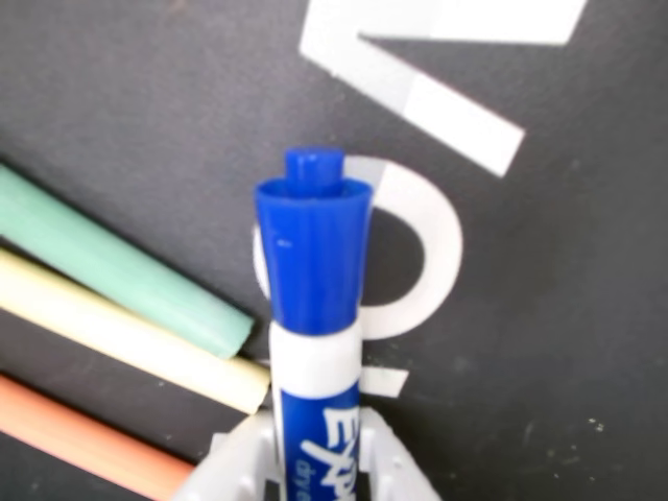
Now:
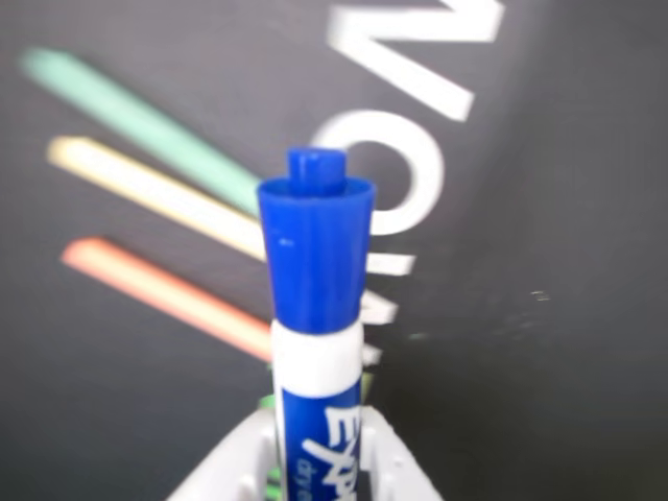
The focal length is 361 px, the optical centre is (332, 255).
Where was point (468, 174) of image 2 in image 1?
[507, 259]
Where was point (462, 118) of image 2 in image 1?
[503, 172]
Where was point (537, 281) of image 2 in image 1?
[595, 406]
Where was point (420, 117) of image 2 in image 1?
[433, 168]
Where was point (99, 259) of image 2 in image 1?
out of view
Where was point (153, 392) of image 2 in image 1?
out of view
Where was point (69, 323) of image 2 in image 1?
out of view
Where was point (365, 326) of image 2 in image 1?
hidden
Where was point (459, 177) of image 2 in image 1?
[493, 263]
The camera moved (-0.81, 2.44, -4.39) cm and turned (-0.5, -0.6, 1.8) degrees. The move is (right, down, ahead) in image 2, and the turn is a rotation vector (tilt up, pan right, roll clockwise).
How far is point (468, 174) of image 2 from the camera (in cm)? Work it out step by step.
Same point in image 1: (507, 259)
Lens distortion: small
Corrected for the turn = (507, 259) rotated by (0.5, 0.6, -1.8) degrees = (512, 250)
Parallax in y = 250 - 174 = 76 px
Pixels from centre = 250 - 255 = -5 px
Depth = (focal length × move down - pixels from centre × move ahead) / parallax = (361 × 2.44 - (-5) × (-4.39)) / 76 = (880.84 - 21.95) / 76 = 858.89 / 76 = 11.3 cm
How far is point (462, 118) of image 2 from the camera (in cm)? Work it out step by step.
Same point in image 1: (503, 172)
Lens distortion: small
Corrected for the turn = (503, 172) rotated by (0.5, 0.6, -1.8) degrees = (505, 163)
Parallax in y = 163 - 118 = 45 px
Pixels from centre = 163 - 255 = -92 px
Depth = (focal length × move down - pixels from centre × move ahead) / parallax = (361 × 2.44 - (-92) × (-4.39)) / 45 = (880.84 - 403.88) / 45 = 476.96 / 45 = 10.6 cm
